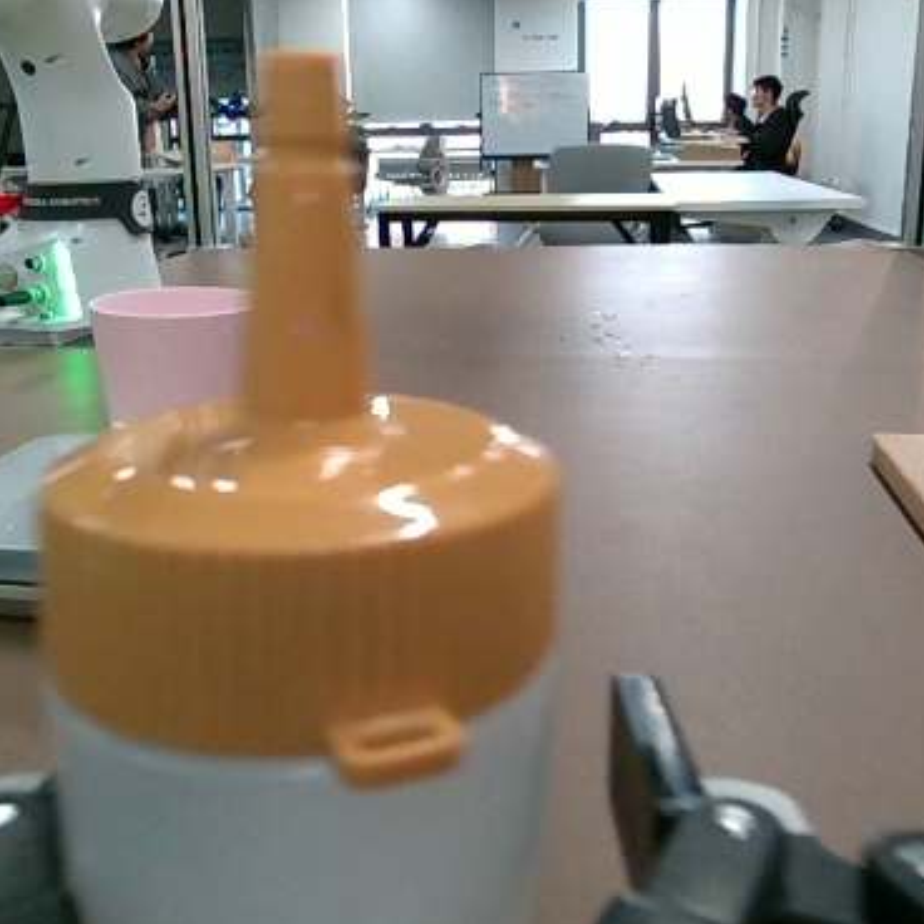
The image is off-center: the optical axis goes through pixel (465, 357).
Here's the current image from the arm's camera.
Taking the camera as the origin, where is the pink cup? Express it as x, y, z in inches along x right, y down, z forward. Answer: (-4.8, -0.3, 15.7)
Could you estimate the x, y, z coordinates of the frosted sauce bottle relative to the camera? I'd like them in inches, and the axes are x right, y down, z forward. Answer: (-0.5, 0.6, 2.8)
